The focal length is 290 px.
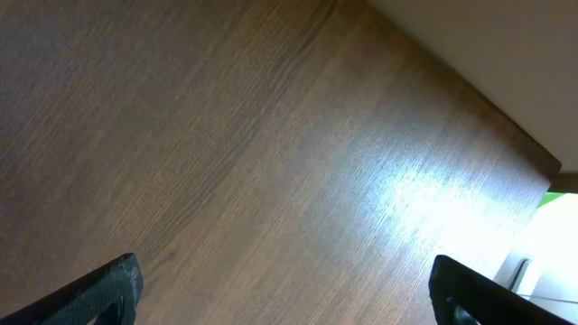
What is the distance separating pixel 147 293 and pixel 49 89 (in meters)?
0.243

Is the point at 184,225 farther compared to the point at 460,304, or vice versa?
the point at 184,225

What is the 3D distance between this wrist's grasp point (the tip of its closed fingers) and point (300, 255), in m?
0.271

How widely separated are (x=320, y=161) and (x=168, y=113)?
18.2 centimetres

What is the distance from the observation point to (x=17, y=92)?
0.299m

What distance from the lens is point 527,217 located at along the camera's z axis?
15.94 inches

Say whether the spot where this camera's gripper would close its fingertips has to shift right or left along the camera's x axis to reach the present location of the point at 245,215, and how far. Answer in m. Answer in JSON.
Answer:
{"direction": "left", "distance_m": 0.048}

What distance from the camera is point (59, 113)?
0.306m

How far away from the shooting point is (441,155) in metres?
0.379

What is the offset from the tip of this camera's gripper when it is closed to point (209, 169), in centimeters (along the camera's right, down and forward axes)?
(-8.7, -2.6, 23.8)

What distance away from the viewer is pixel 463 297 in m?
0.077

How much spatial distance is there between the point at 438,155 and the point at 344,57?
17.5cm

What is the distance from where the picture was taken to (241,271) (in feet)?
1.127

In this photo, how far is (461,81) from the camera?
379mm

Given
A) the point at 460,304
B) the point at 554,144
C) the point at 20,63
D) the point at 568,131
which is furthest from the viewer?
the point at 554,144

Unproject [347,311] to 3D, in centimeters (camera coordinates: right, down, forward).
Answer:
(7.6, 18.8, 36.6)

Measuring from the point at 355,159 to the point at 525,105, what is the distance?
220mm

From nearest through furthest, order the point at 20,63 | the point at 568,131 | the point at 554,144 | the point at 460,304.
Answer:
the point at 460,304 < the point at 20,63 < the point at 568,131 < the point at 554,144

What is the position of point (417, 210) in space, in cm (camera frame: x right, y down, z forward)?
(16.9, 6.4, 37.7)

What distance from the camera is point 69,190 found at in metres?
0.311

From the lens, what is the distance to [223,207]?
1.107 ft

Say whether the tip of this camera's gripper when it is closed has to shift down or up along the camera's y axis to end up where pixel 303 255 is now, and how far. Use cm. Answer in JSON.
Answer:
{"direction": "down", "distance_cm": 8.0}

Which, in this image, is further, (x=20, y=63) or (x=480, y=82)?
(x=480, y=82)

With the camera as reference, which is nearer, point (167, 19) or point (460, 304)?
point (460, 304)

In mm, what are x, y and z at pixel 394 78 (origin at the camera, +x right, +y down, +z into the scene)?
(135, -103, 365)

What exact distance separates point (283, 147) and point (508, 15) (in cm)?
25.8

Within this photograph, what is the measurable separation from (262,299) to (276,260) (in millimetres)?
49
